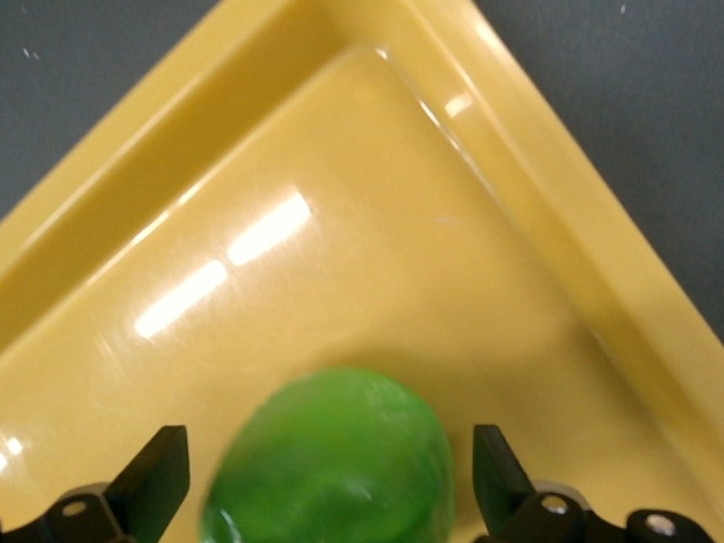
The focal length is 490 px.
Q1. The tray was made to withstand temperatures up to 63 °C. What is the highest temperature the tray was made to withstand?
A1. 63 °C.

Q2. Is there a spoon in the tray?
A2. No, there isn't.

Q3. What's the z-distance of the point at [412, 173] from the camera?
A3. ~16.3 centimeters

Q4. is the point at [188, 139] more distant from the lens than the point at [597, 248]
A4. yes

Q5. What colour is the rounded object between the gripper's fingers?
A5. Bright green.

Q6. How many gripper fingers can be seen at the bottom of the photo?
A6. There are two gripper fingers.

